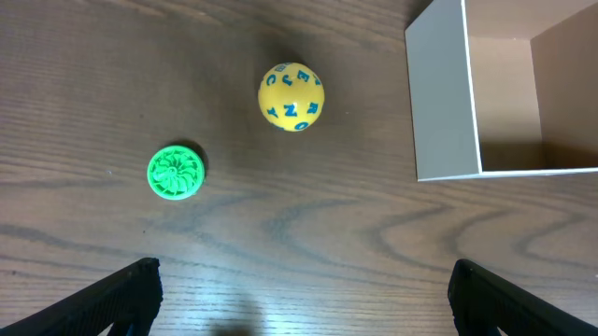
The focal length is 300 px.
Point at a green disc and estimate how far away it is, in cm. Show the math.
Pixel: (176, 172)
Edge pixels: (147, 172), (205, 172)
Size in pixels = 205 − 147 = 58 px
Actual size ≈ 5.3 cm
Depth = focal length × actual size / size in pixels = 300 × 5.3 / 58 = 27.4 cm
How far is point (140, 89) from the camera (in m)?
0.310
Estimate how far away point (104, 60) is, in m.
0.307
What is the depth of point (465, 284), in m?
0.082
